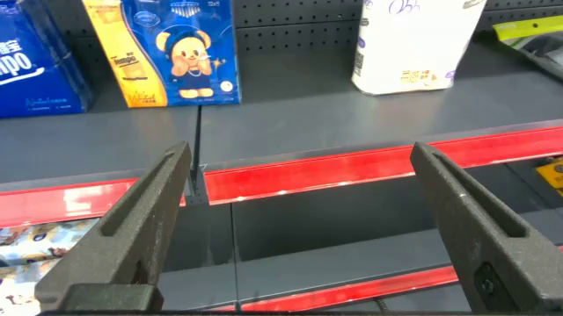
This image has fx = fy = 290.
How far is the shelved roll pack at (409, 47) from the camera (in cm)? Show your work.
Physical size ≈ 15.2 cm
Endpoints: (357, 47), (465, 47)
Size in pixels = 465 − 357 = 108 px
Distance from the camera = focal length × physical size ÷ size in pixels = 290 × 15.2 ÷ 108 = 40.8 cm
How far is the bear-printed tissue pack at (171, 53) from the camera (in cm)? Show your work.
Physical size ≈ 15.8 cm
Endpoints: (106, 53), (235, 53)
Size in pixels = 235 − 106 = 129 px
Distance from the camera = focal length × physical size ÷ size in pixels = 290 × 15.8 ÷ 129 = 35.5 cm
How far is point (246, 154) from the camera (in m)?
0.334
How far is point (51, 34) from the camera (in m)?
0.355
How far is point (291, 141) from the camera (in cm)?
35.4
